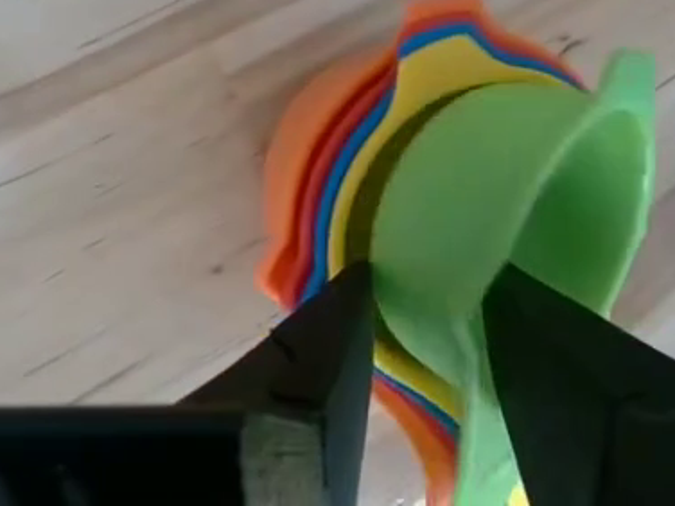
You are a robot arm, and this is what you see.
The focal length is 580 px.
Prompt: What's the lateral misalignment of the green cup at (x=514, y=210) relative to the jaws? In mm, please. Roughly is fine.
Response: 11 right

Prompt: Am I supposed to move up or down in my camera frame to point at the green cup at (x=514, y=210)?
Response: up

